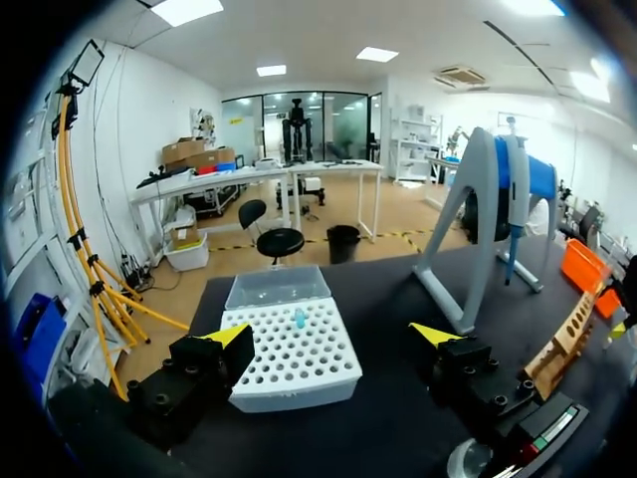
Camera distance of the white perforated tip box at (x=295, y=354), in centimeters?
approximately 17.4 cm
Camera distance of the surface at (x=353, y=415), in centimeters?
approximately 17.0 cm
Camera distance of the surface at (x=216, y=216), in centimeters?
approximately 276.1 cm
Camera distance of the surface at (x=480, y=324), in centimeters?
approximately 25.9 cm
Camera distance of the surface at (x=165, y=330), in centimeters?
approximately 103.8 cm
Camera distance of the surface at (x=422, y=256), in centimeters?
approximately 35.4 cm
